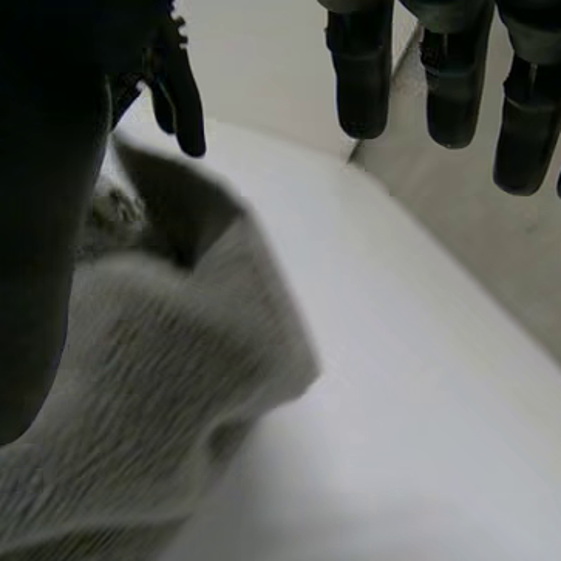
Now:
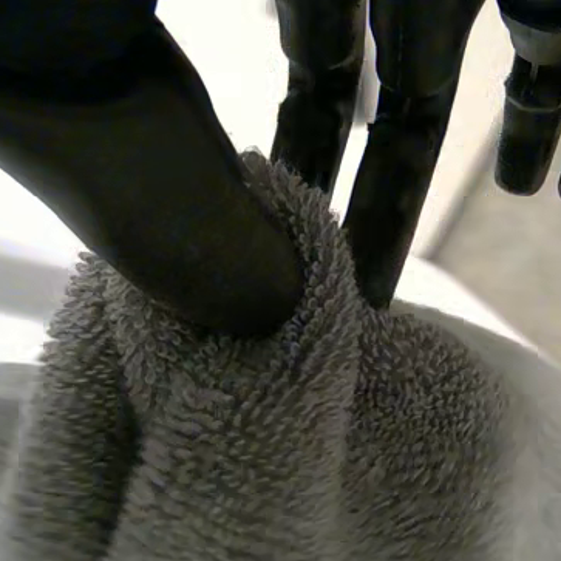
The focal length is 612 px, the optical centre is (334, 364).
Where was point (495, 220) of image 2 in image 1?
[410, 124]
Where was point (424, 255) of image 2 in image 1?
[347, 157]
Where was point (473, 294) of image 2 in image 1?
[389, 195]
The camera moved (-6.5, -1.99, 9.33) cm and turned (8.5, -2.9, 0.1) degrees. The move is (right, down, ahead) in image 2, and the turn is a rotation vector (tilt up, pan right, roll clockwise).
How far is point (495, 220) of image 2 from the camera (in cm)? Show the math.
Match in image 1: (410, 124)
Lens distortion: small
Without the rotation = (410, 124) rotated by (-8.5, 2.9, -0.1) degrees = (437, 222)
Shift in x = 437 - 495 = -58 px
Pixels from centre = 437 - 334 = 103 px
Depth = (focal length * move right - pixels from centre * move ahead) / shift = (612 * (-6.5) - 103 * 9.33) / (-58) = (-3978 - 960.99) / (-58) = -4938.99 / (-58) = 85.2 cm
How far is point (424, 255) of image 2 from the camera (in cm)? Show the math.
Match in image 1: (347, 157)
Lens distortion: small
Without the rotation = (347, 157) rotated by (-8.5, 2.9, -0.1) degrees = (377, 254)
Shift in x = 377 - 424 = -47 px
Pixels from centre = 377 - 334 = 43 px
Depth = (focal length * move right - pixels from centre * move ahead) / shift = (612 * (-6.5) - 43 * 9.33) / (-47) = (-3978 - 401.19) / (-47) = -4379.19 / (-47) = 93.2 cm
